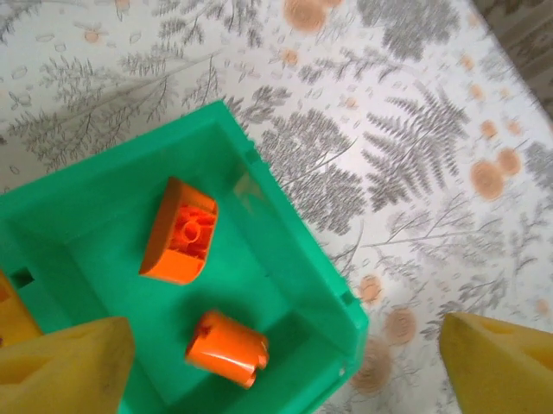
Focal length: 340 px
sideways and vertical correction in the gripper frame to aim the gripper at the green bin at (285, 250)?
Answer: right 0.1cm, down 3.2cm
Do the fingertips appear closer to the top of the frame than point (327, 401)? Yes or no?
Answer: yes
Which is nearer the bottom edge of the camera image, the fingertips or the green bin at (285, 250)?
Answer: the fingertips
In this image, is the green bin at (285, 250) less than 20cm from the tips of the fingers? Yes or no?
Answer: yes
